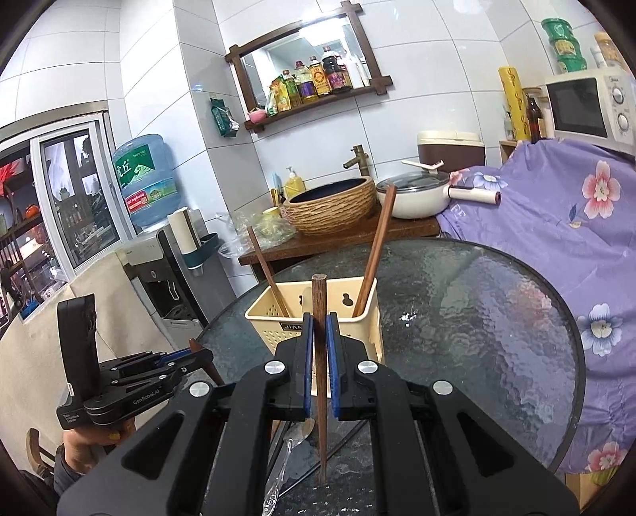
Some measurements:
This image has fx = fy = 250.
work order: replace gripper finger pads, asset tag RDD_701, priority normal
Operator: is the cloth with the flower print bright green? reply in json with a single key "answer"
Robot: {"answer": "no"}
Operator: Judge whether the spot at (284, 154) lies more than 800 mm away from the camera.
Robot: Yes.
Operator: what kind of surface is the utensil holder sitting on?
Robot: it's sitting on a round, dark glass table with a textured top.
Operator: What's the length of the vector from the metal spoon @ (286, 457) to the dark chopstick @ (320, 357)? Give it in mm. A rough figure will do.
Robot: A string stretched from the metal spoon @ (286, 457) to the dark chopstick @ (320, 357) would measure 223 mm.
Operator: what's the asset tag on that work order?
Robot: it's RDD_701
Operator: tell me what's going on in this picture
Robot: a black two-fingered gripper is holding a brown wooden stick by a cream utensil basket on a glass table, with another handheld gripper at the left and a kitchen area behind.
